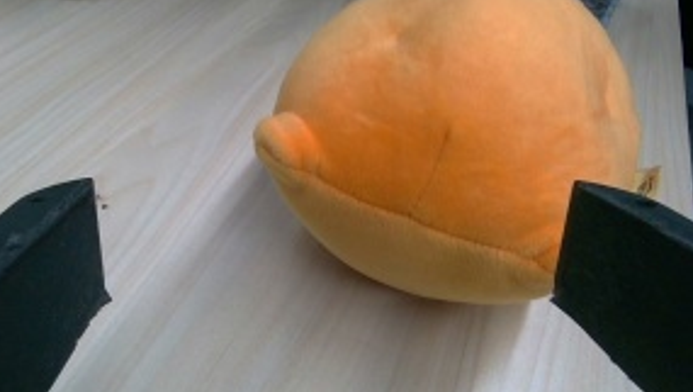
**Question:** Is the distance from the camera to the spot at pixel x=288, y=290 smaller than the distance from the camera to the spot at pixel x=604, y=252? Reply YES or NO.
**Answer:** NO

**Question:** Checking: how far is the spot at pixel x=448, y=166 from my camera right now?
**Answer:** Approx. 15.2 centimetres

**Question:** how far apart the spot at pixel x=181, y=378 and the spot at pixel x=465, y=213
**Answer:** Approx. 11.3 centimetres

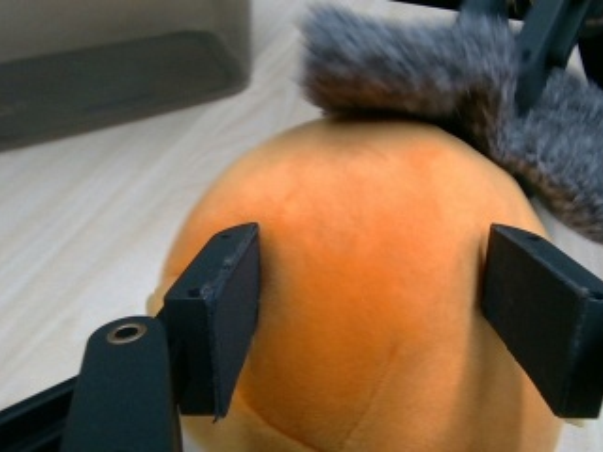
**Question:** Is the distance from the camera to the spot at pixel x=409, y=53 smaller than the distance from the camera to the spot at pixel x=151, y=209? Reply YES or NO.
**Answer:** YES

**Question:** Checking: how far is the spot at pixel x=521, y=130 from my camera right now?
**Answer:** Approx. 13.0 centimetres

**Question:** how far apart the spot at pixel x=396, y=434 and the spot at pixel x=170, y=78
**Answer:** Approx. 28.2 centimetres

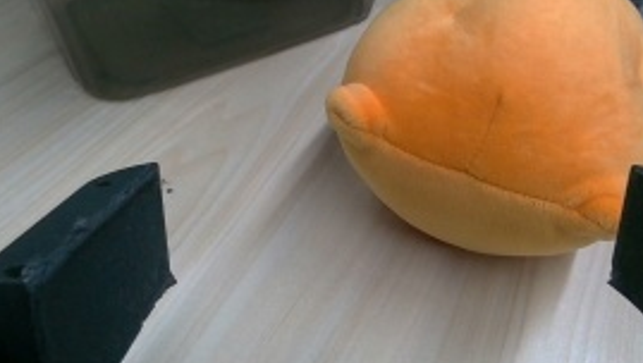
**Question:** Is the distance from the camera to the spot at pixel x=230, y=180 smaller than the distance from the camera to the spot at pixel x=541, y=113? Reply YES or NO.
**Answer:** NO

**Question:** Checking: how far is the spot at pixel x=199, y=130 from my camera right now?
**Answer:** Approx. 27.3 centimetres

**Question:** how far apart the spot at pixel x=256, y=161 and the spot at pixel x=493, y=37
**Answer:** Approx. 13.4 centimetres

